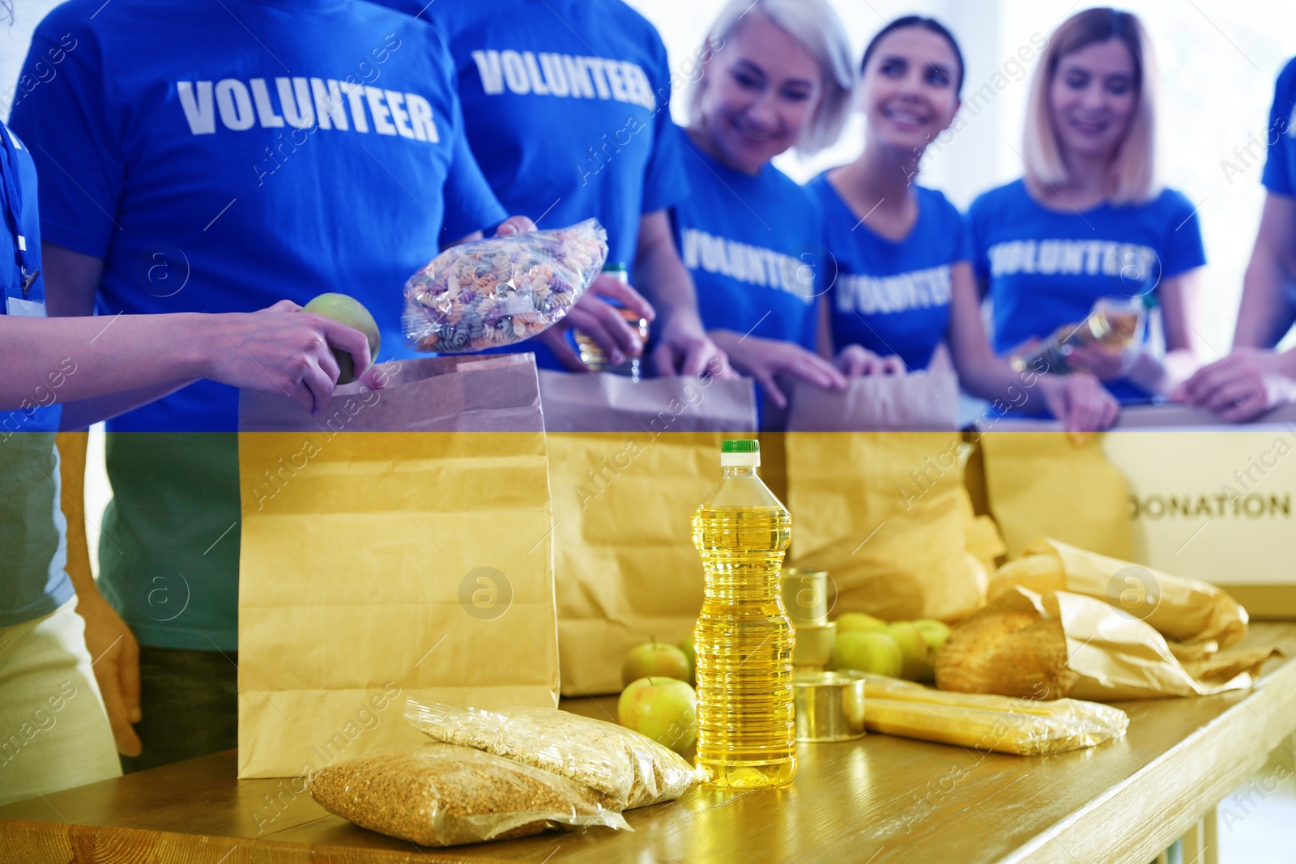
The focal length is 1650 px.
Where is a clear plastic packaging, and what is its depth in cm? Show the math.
Position in the image: (455, 797)
Opposite edges: (308, 784), (619, 810)
Size in pixels = sqrt((619 - 308)**2 + (810 - 784)**2) = 312 px
True size ~ 21.6 cm
Distance from the camera = focal length * true size / size in pixels = 1650 * 21.6 / 312 = 114.2 cm
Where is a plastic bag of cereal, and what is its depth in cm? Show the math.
Position in the image: (500, 289)
Opposite edges: (405, 325), (607, 245)
Size in pixels = sqrt((607 - 405)**2 + (325 - 245)**2) = 217 px
True size ~ 18.8 cm
Distance from the camera = focal length * true size / size in pixels = 1650 * 18.8 / 217 = 142.9 cm
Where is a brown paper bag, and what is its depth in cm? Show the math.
Position in the image: (390, 561)
Opposite edges: (289, 775), (483, 359)
Size in pixels = sqrt((483 - 289)**2 + (775 - 359)**2) = 459 px
True size ~ 37.6 cm
Distance from the camera = focal length * true size / size in pixels = 1650 * 37.6 / 459 = 135.2 cm
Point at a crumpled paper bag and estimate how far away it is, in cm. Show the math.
Position in the image: (1131, 595)
Opposite edges: (1010, 561), (1246, 628)
Size in pixels = sqrt((1246 - 1010)**2 + (628 - 561)**2) = 245 px
True size ~ 26.0 cm
Distance from the camera = focal length * true size / size in pixels = 1650 * 26.0 / 245 = 175.1 cm
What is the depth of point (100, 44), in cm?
144.3
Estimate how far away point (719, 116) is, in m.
2.13
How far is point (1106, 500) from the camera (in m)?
2.23
